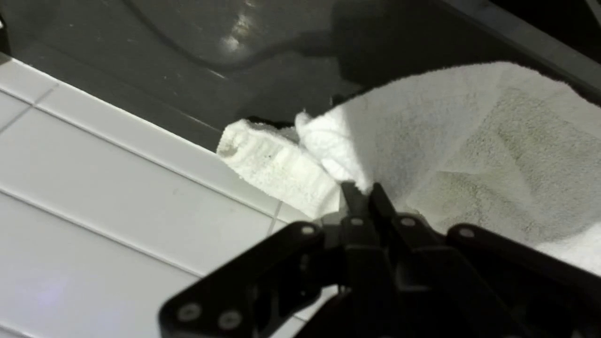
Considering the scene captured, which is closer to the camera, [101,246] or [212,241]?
[101,246]

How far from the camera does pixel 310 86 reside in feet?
0.80

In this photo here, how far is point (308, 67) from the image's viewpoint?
0.763 feet

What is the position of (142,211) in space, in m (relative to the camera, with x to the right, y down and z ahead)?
(-0.124, 0.033, 0.270)

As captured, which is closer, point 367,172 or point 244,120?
point 367,172

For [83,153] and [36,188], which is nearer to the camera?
[36,188]

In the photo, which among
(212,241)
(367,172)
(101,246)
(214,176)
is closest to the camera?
(367,172)

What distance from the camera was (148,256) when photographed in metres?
0.26

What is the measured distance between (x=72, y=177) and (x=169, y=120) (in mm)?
88

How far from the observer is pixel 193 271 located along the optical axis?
0.26 metres

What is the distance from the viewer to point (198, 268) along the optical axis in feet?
0.86

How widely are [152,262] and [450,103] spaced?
0.738ft

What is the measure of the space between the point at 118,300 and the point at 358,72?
0.729 ft

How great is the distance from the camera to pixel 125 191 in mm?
274

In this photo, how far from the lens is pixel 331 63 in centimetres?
22.5

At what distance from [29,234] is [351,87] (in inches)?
9.50

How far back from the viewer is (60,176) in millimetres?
263

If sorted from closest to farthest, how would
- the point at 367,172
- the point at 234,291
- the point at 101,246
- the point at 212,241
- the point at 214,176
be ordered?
1. the point at 234,291
2. the point at 367,172
3. the point at 101,246
4. the point at 212,241
5. the point at 214,176

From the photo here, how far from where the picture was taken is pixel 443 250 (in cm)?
10.2

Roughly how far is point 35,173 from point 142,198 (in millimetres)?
77

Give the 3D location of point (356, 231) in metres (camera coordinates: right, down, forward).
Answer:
(0.019, 0.022, 0.119)

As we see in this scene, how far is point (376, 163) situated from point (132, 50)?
210 mm

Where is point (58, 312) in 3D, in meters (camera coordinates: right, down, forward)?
(-0.154, 0.091, 0.219)
